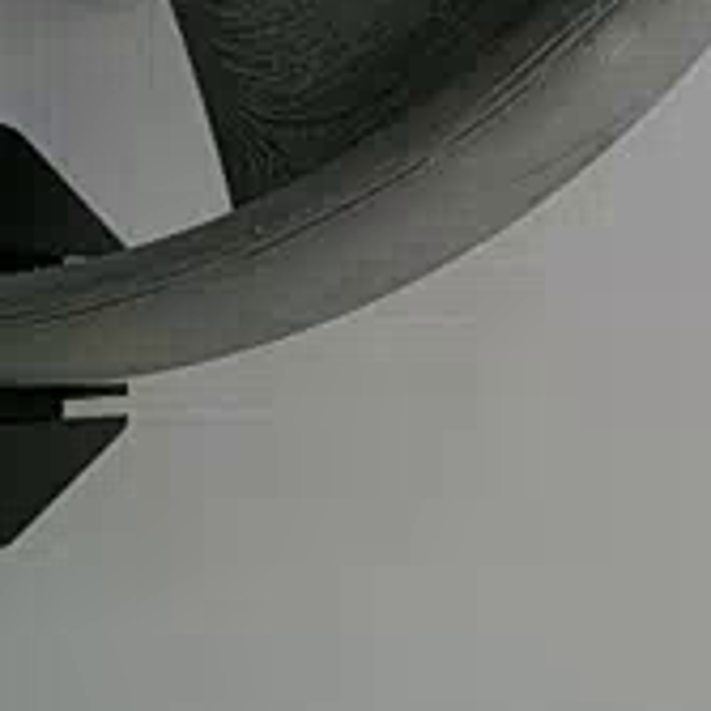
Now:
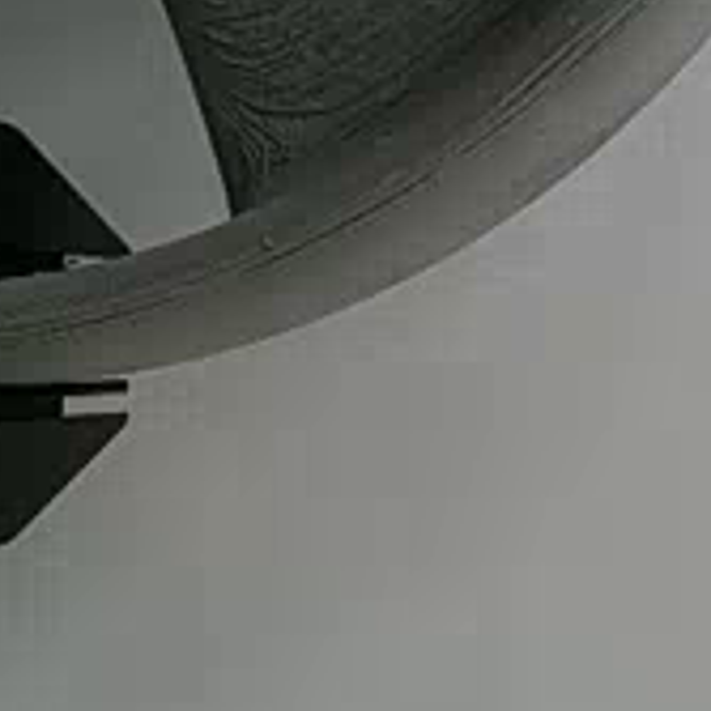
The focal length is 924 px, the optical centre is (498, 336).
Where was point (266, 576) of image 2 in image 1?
[180, 559]
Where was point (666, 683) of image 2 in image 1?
[454, 687]
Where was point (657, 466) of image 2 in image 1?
[476, 532]
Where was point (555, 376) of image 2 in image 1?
[416, 456]
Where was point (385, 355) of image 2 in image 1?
[298, 417]
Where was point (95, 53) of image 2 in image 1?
[129, 157]
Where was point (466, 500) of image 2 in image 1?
[336, 531]
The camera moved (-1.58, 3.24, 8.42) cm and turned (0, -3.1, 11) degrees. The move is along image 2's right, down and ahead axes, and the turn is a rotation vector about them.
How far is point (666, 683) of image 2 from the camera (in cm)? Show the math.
In image 1: (454, 687)
Lens distortion: small
Corrected for the turn = (454, 687) rotated by (0, 3.1, -11) degrees = (572, 684)
Parallax in x = 572 - 666 = -94 px
Pixels from centre = 572 - 498 = 74 px
Depth = (focal length * move right - pixels from centre * move ahead) / parallax = (924 * (-1.58) - 74 * 8.42) / (-94) = (-1459.92 - 623.08) / (-94) = -2083 / (-94) = 22.2 cm
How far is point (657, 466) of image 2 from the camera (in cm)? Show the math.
In image 1: (476, 532)
Lens distortion: small
Corrected for the turn = (476, 532) rotated by (0, 3.1, -11) degrees = (564, 528)
Parallax in x = 564 - 657 = -93 px
Pixels from centre = 564 - 498 = 66 px
Depth = (focal length * move right - pixels from centre * move ahead) / parallax = (924 * (-1.58) - 66 * 8.42) / (-93) = (-1459.92 - 555.72) / (-93) = -2015.64 / (-93) = 21.7 cm
